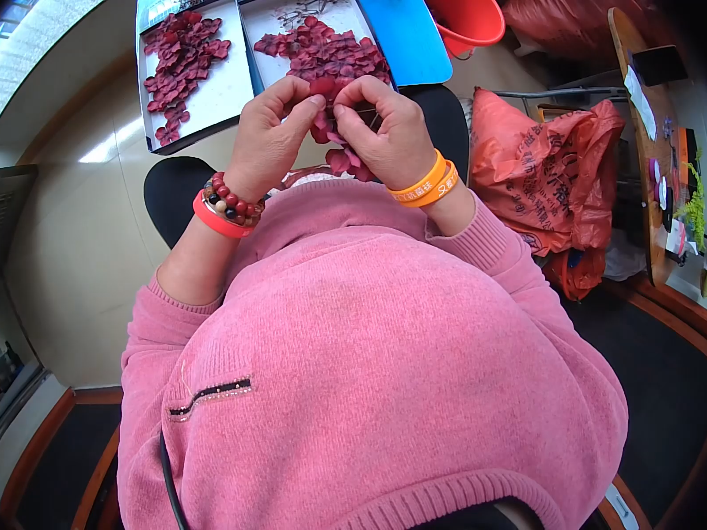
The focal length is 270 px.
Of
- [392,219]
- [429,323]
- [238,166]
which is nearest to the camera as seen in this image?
[429,323]

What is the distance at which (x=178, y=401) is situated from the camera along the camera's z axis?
0.126 metres

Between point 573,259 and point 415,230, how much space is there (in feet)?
2.823

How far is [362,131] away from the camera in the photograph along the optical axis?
0.198 meters

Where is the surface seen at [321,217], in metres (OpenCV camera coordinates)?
(-0.032, -0.049, 0.272)

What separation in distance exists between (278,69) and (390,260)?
0.414m

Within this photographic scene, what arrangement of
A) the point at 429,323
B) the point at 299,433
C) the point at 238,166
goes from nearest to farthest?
the point at 299,433
the point at 429,323
the point at 238,166

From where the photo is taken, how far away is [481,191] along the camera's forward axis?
25.31 inches

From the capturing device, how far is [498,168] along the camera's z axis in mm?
577

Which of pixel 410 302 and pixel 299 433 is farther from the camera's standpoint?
pixel 410 302

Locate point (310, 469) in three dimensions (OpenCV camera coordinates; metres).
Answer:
(-0.020, 0.103, 0.107)

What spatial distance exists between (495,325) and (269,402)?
0.447ft

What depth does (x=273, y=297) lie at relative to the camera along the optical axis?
0.158 m

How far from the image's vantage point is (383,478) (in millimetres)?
104

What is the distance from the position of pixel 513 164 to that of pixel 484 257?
19.30 inches

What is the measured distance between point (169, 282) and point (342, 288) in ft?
0.590

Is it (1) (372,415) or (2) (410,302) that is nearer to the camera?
(1) (372,415)

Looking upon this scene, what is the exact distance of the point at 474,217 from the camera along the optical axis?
233mm

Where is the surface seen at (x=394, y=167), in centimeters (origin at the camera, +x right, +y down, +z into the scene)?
(3.4, -7.7, 20.3)

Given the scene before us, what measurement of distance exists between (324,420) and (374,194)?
0.798 ft

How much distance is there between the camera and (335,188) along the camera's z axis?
306 millimetres

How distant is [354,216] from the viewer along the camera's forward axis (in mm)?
274

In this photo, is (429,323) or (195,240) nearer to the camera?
(429,323)
